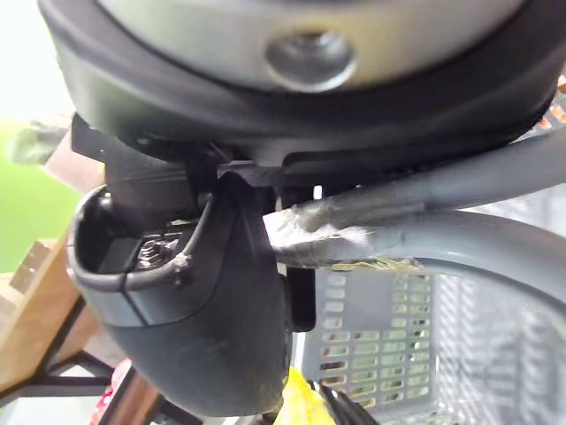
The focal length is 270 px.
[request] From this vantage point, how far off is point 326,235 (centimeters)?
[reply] The depth is 7.8 cm.
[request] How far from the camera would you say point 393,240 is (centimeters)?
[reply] Depth: 6.6 cm.
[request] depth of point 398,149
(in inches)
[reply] It's 2.3 in away.
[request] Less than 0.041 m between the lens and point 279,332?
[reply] No.
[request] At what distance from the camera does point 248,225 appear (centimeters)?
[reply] I'd estimate 6.9 cm.
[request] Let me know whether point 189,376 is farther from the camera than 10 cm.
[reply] No.
